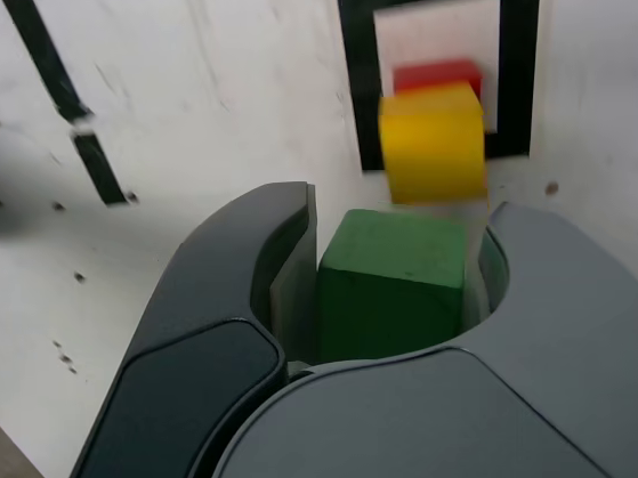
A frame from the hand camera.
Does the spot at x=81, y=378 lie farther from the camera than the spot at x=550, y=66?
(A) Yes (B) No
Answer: (A)
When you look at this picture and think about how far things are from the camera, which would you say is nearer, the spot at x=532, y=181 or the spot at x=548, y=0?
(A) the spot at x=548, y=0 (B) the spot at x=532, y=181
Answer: (A)
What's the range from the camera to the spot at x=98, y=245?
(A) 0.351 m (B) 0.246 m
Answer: (A)
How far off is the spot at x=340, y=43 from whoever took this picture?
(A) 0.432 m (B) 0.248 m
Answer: (B)
